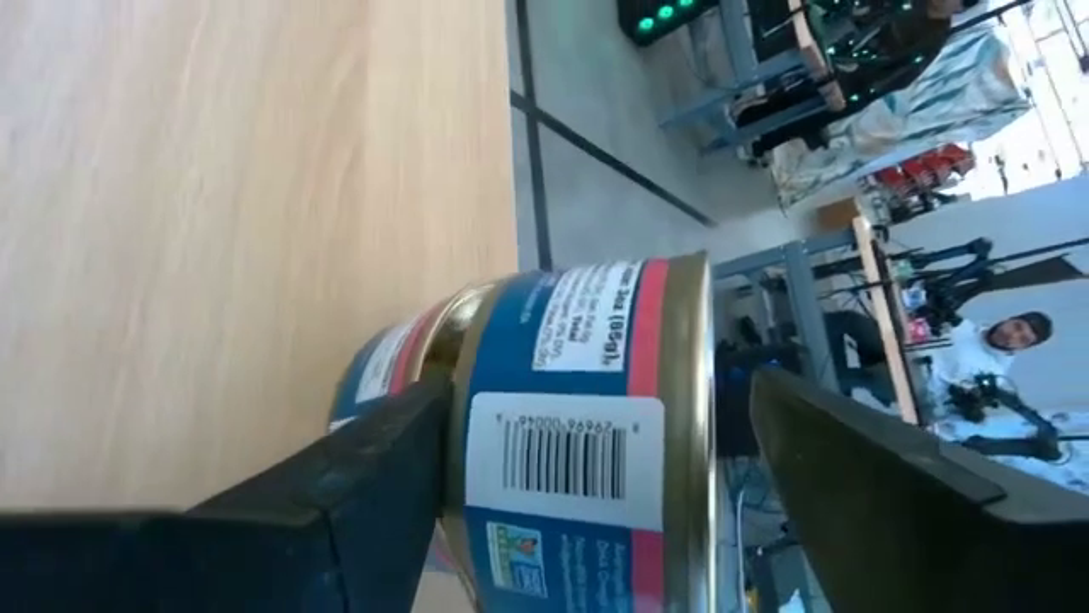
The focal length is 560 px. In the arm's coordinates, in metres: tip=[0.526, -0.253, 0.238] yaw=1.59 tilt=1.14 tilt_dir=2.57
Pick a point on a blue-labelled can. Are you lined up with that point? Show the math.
Blue-labelled can: pixel (570, 428)
Spot straight below the gripper: (340, 463)
Gap right in the picture ≈ -0.015 m, after correcting for the viewing angle (in raw pixels, the point is right of the landing spot)
Gap up in the picture ≈ -0.010 m, after correcting for the viewing angle (in raw pixels, the point is above the landing spot)
Picture right, in the arm's axes = (cos(yaw), sin(yaw)) = (cos(1.59), sin(1.59)) = (-0.019, 1.000)
Picture up, in the arm's axes = (-sin(yaw), cos(yaw)) = (-1.000, -0.019)
Move = gap right · picture right + gap up · picture up = -0.015 · (-0.019, 1.000) + (-0.010) · (-1.000, -0.019) = (0.010, -0.015) m
Goal = tip + move = (0.526, -0.253) + (0.010, -0.015) = (0.536, -0.268) m
Length of the move = √(0.010² + (-0.015)²) = 0.018 m
Lined up (within 0.02 m)? 0.018 < 0.02, so yes
